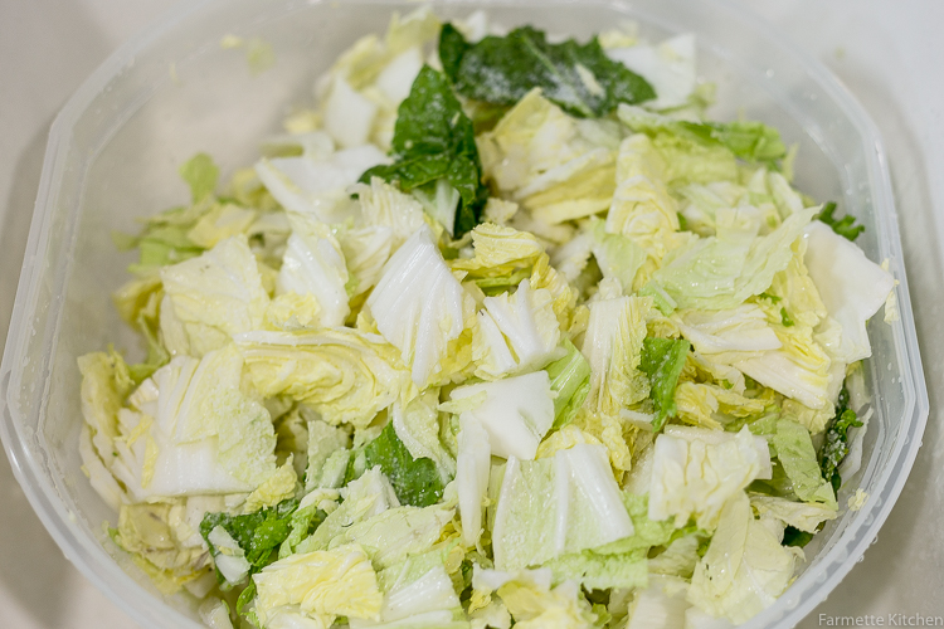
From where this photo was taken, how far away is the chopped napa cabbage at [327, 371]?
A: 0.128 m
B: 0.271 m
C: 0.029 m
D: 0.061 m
B: 0.271 m
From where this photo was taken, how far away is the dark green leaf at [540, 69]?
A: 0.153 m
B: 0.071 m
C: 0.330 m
C: 0.330 m
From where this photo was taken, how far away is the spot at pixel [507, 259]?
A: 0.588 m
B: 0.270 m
B: 0.270 m
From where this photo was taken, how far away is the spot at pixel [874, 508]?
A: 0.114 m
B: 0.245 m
B: 0.245 m
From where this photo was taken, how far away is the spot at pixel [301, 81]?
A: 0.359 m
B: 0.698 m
A: 0.359 m
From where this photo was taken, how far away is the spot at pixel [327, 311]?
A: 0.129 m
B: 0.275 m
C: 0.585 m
B: 0.275 m
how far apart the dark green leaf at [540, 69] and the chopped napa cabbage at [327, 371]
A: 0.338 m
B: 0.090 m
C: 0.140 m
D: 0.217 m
C: 0.140 m
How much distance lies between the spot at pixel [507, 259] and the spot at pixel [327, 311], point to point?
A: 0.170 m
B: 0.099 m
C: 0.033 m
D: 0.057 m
D: 0.057 m
